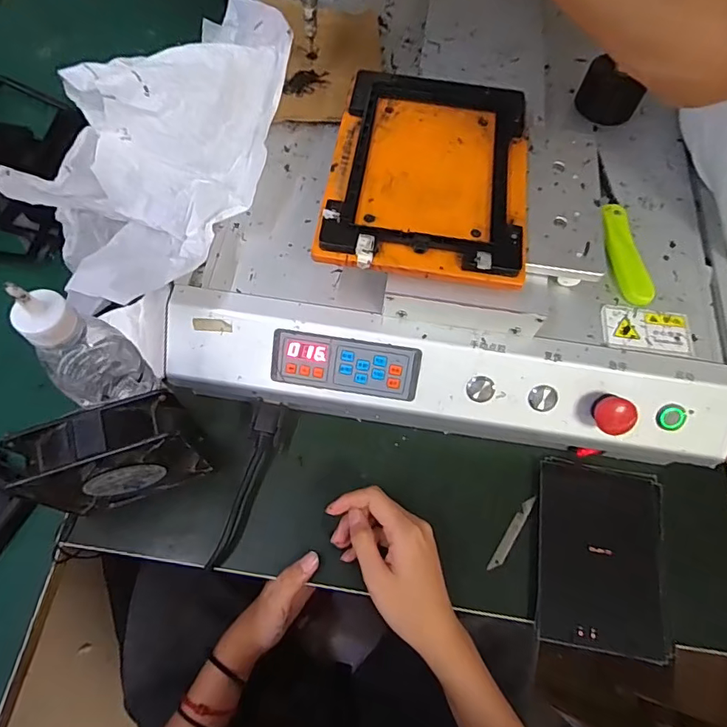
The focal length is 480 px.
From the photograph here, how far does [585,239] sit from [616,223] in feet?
0.243

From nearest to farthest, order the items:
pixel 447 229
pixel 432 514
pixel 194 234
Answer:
1. pixel 447 229
2. pixel 194 234
3. pixel 432 514

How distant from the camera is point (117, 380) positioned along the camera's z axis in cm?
37.2

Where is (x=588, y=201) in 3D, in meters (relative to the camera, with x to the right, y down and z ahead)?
(0.178, -0.128, 0.387)

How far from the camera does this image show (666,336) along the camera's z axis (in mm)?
382

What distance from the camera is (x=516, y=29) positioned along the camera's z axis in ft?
1.641

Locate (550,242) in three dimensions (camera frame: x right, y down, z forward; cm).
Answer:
(14.1, -9.1, 36.9)

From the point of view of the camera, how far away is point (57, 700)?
3.181 ft

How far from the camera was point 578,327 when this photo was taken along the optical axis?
0.384 metres

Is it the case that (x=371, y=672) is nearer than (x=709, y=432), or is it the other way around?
(x=709, y=432)

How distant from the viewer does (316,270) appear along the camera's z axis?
40.2 cm

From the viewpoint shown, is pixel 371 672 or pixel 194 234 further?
pixel 371 672

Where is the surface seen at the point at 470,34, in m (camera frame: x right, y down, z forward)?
(0.107, -0.329, 0.494)

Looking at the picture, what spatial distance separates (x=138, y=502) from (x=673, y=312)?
0.487m

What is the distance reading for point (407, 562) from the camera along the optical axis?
1.172 feet

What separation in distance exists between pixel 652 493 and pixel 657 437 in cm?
8.7

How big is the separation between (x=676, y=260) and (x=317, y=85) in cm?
36.9

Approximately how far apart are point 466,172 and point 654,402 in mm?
230

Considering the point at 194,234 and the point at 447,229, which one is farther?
the point at 194,234

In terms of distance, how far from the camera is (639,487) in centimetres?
43.6

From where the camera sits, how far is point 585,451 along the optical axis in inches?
17.14

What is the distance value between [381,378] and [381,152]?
18.1 centimetres

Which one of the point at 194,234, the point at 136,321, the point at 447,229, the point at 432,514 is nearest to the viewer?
the point at 447,229
